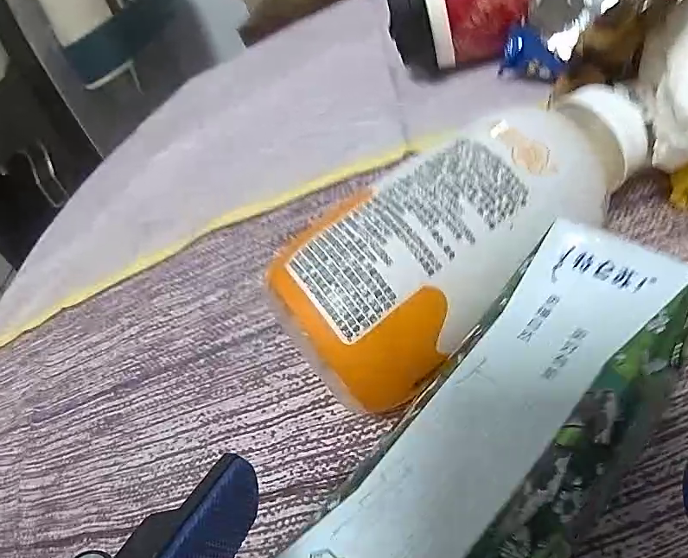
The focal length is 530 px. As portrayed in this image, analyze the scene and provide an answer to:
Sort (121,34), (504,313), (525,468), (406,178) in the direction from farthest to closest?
(121,34) → (406,178) → (504,313) → (525,468)

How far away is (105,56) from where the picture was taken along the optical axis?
56.3cm

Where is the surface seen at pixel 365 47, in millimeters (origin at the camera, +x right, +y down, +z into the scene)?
(10, -183, 395)

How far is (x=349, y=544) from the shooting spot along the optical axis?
0.340 ft

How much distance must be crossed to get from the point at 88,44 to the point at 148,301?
0.445 metres

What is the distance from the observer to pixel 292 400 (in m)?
0.198

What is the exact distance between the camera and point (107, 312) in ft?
0.968

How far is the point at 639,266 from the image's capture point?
0.115 meters

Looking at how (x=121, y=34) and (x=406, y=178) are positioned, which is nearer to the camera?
(x=406, y=178)

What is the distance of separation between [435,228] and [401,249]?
0.011 meters

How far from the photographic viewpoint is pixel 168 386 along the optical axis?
0.760ft

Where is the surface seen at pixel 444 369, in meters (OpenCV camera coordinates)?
(0.024, 0.022, 0.124)

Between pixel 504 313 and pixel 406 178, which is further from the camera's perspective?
pixel 406 178

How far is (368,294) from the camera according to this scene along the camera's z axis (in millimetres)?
139

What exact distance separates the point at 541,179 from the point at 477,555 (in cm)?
10.4

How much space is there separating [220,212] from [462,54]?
170 mm

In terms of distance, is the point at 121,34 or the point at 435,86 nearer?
the point at 435,86

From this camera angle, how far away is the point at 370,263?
0.142 m

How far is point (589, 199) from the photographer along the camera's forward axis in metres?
0.147

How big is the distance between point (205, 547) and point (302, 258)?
82 mm

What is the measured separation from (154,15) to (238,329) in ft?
1.885

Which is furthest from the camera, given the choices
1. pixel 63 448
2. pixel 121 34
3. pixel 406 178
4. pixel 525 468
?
pixel 121 34

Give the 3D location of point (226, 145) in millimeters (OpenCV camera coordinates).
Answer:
(-87, -94, 367)
